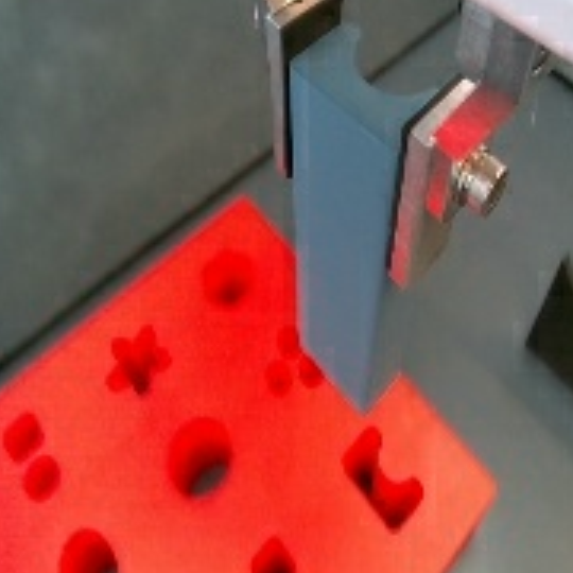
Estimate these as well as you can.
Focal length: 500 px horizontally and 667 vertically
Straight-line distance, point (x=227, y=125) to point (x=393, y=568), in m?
around 0.303 m

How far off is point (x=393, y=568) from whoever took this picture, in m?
around 0.245 m

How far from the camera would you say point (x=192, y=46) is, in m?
around 0.421 m

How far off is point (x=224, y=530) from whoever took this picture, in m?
around 0.260 m

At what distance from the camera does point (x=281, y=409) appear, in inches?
around 11.4 in

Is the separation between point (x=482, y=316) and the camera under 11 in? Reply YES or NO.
NO

